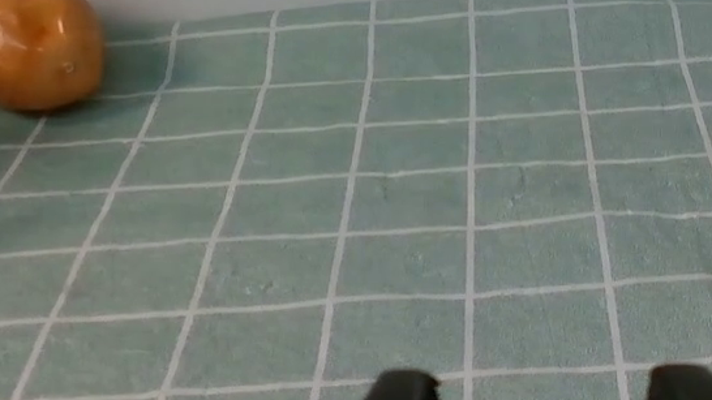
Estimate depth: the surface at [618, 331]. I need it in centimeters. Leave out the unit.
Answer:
35.6
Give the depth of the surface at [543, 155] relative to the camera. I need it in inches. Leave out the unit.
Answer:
17.4
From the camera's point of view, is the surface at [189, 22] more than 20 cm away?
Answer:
yes
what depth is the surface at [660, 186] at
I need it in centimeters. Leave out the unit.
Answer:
41.5
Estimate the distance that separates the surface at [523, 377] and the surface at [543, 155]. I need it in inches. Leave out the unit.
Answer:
4.8
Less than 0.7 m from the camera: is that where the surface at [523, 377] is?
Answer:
yes
